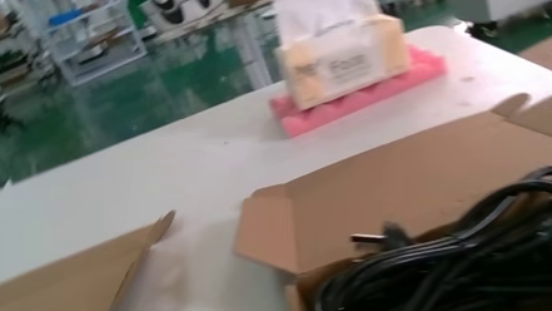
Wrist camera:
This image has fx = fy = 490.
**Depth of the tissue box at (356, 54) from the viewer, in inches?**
Approximately 24.4 inches.

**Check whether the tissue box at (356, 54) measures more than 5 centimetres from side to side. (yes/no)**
yes

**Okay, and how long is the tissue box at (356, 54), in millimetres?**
It's about 159 millimetres long.

